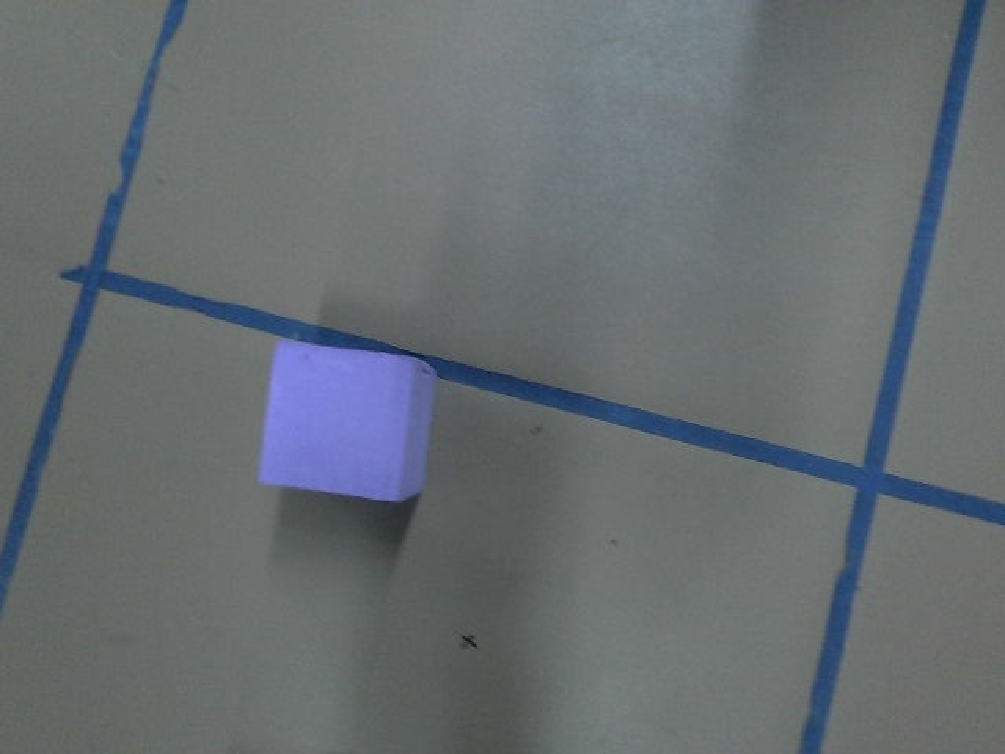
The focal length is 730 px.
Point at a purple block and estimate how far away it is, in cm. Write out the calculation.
Position in the image: (350, 412)
Edges: (339, 494), (358, 351)
Apparent size = sqrt((358 - 339)^2 + (494 - 351)^2) = 144 px
Physical size ≈ 5.9 cm
Depth = focal length * physical size / apparent size = 730 * 5.9 / 144 = 29.9 cm
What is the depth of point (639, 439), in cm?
35.2
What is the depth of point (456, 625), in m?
0.35
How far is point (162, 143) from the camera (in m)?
0.38
